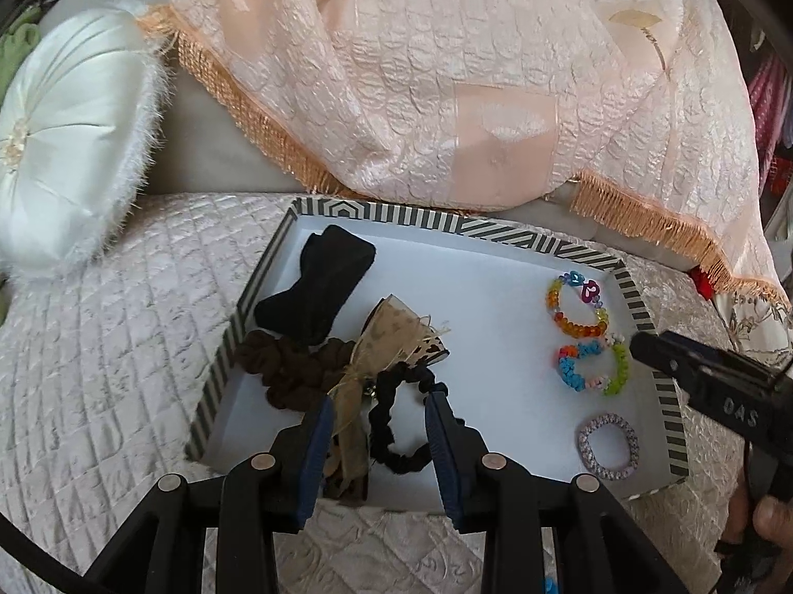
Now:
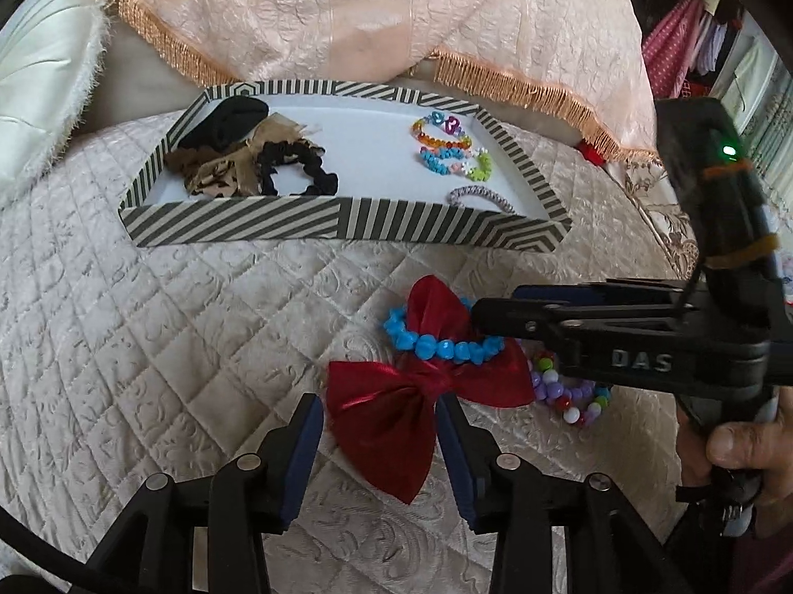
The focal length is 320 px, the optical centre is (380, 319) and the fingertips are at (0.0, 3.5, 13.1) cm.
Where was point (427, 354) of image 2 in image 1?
out of view
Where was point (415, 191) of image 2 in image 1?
[544, 431]
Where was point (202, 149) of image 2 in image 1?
[288, 349]
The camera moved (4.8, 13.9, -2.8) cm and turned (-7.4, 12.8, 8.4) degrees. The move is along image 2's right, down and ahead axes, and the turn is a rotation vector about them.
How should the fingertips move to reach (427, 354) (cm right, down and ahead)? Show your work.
In image 1: out of view, so can't triangulate
Depth by eye ≈ 14.2 cm
Right of the camera = (x - centre x) · depth / focal length = (427 - 380) · 14.2 / 320 = 2.1 cm
Down from the camera = (y - centre y) · depth / focal length = (354 - 319) · 14.2 / 320 = 1.6 cm
Offset = (right, down, depth) - fingertips = (2.1, 1.6, 14.2) - (0.0, 3.5, 13.1) = (2.1, -1.9, 1.1) cm
Is that point where the fingertips would close? no
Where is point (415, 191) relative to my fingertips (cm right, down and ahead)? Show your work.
In image 1: (544, 431)
Lens distortion: too large to triangulate
Depth by eye ≈ 24.5 cm
Right of the camera ≈ 2.9 cm
Down from the camera ≈ -10.5 cm
Offset = (right, down, depth) - fingertips = (2.9, -10.5, 24.5) - (0.0, 3.5, 13.1) = (2.9, -14.0, 11.4) cm
Is that point where the fingertips would close? no
